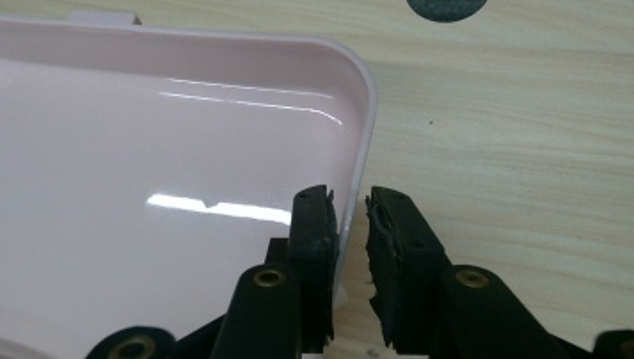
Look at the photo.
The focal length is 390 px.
<question>What is the direct line distance between point (610, 151) and the open lid near (118, 185), in cm?</question>
<answer>~24.2cm</answer>
<question>between point (549, 354) and the open lid near (118, 185) which is further from camera</question>
<answer>the open lid near (118, 185)</answer>
<question>Which one is more in the foreground, point (485, 228) or point (244, 13)?</question>
<answer>point (485, 228)</answer>
<question>Is point (139, 239) less than 10cm from the camera?</question>
<answer>no</answer>
<question>Estimate the camera's range to point (404, 77). Report lengths in cm.</question>
<answer>~22.2cm</answer>
<question>In this picture, how far from the camera is point (6, 230), in cm?</question>
<answer>~19.2cm</answer>
<question>Tell me the distance from the viewpoint to point (610, 151). Report lengths in cm.</question>
<answer>~19.1cm</answer>
<question>What's the spatial distance between point (6, 230) and point (139, 239), in cm?</question>
<answer>~7.5cm</answer>
